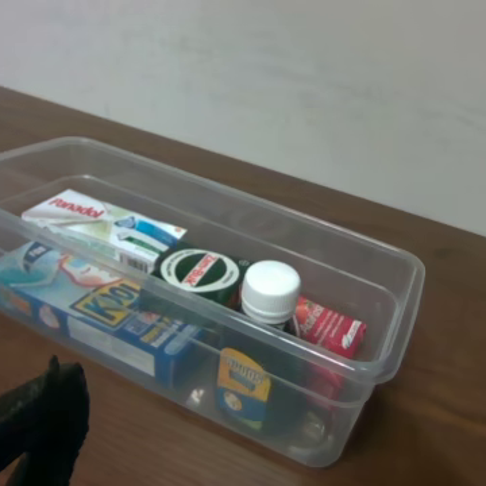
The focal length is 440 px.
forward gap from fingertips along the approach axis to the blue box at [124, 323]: 15.3 centimetres
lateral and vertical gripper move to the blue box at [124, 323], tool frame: 11.1 centimetres to the left and 8.8 centimetres down
